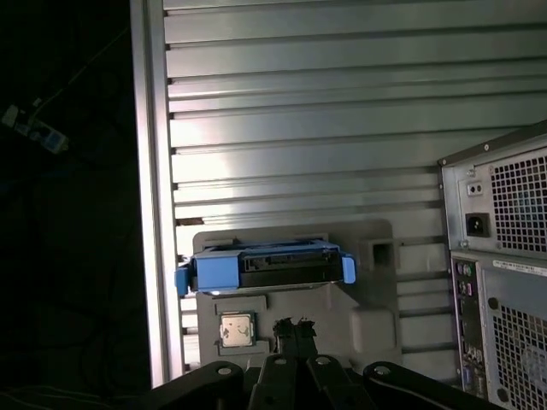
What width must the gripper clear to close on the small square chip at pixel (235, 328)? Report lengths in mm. Approximately 36 mm.
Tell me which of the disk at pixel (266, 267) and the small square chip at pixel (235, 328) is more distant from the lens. The small square chip.
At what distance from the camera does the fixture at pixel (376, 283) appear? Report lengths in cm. Approximately 36.9 cm.
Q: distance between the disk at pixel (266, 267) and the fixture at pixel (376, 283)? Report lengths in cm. Approximately 19.6 cm.
